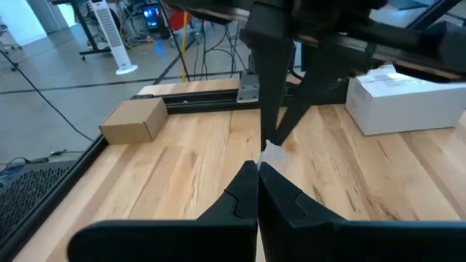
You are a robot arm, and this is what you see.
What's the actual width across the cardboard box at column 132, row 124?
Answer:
0.135 m
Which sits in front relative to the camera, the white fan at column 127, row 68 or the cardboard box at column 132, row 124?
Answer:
the cardboard box
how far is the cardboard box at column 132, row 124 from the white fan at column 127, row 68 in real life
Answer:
3.137 m
